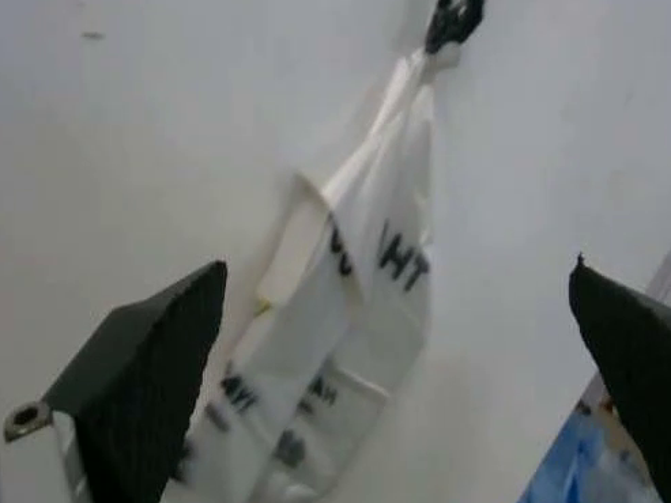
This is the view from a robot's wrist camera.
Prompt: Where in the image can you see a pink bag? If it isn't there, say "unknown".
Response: unknown

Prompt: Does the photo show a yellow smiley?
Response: no

